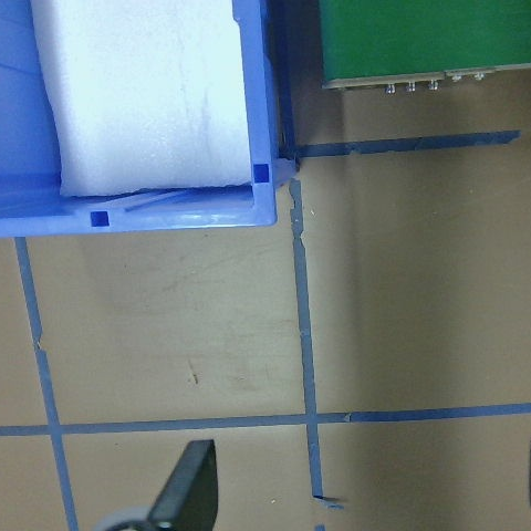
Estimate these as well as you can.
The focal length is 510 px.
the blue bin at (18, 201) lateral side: left
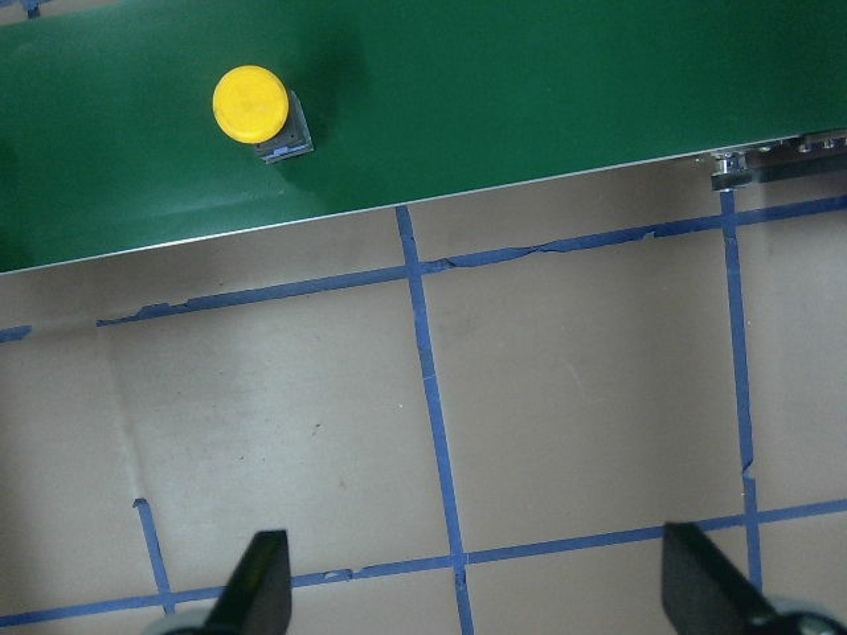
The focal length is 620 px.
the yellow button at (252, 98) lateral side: left
